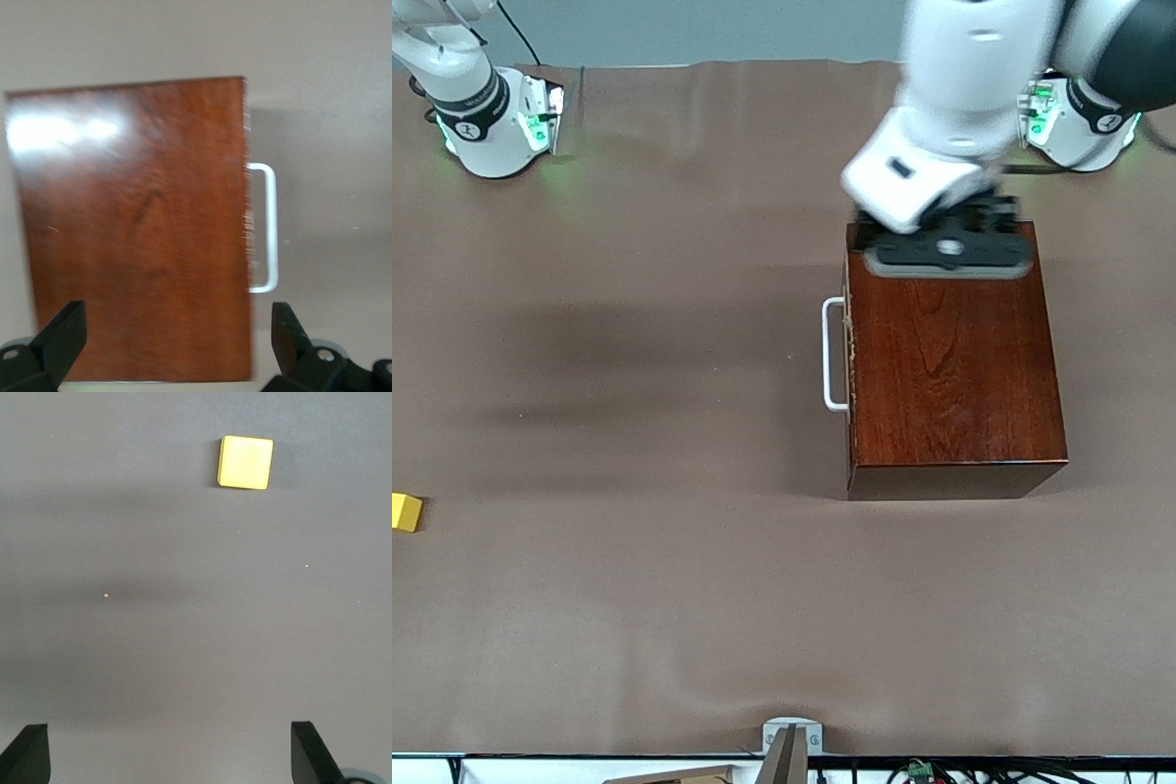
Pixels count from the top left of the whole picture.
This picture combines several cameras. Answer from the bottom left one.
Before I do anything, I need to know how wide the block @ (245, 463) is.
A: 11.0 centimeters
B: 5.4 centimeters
B
